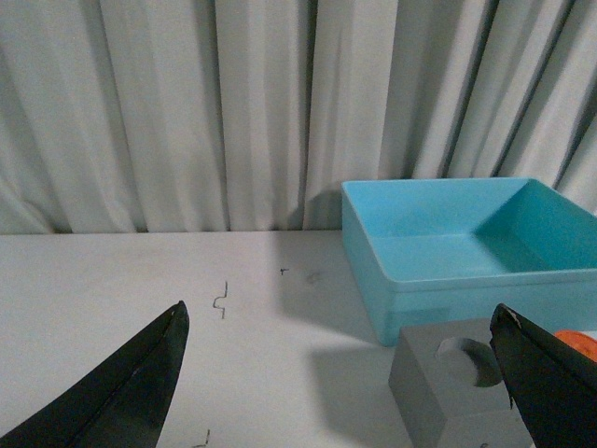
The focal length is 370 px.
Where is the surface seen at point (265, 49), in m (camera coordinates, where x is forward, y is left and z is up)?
(0.466, 0.042, 0.226)

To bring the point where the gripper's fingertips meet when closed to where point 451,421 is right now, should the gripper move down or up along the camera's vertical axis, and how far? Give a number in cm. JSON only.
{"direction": "down", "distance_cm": 11.4}

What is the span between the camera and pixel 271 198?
1.950 ft

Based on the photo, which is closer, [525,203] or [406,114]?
[406,114]

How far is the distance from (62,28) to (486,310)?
22.65 inches

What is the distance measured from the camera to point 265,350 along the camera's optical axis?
415mm

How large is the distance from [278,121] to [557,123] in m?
0.415

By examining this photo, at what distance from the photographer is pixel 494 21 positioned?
0.477 metres

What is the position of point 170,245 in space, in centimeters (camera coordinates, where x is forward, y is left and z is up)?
(58.5, 20.2, -2.6)

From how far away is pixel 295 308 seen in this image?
1.547 feet

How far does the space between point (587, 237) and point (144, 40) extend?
24.48 inches

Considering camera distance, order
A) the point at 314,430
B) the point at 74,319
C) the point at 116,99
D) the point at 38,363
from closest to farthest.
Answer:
1. the point at 314,430
2. the point at 38,363
3. the point at 74,319
4. the point at 116,99

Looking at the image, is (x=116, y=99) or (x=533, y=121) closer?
(x=116, y=99)

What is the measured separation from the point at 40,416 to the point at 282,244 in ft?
1.752

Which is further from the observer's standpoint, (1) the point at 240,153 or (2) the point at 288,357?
(1) the point at 240,153

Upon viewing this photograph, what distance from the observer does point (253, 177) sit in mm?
564

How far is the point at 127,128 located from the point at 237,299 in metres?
0.277

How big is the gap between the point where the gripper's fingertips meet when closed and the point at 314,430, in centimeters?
28.6

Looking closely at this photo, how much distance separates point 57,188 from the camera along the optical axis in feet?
1.785

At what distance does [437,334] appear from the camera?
0.327m

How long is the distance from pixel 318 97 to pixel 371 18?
0.113m

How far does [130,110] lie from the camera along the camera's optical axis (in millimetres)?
492

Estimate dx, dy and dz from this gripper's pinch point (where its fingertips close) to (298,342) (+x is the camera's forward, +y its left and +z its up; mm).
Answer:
(324, 9, -107)

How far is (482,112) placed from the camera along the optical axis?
1.730 feet

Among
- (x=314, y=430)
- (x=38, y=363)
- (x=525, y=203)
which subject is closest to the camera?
(x=314, y=430)

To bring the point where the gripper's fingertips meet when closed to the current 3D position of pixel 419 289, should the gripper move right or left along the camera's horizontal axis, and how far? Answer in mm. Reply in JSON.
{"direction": "right", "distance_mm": 108}

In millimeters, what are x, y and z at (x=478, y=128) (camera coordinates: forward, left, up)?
(541, -263, 148)
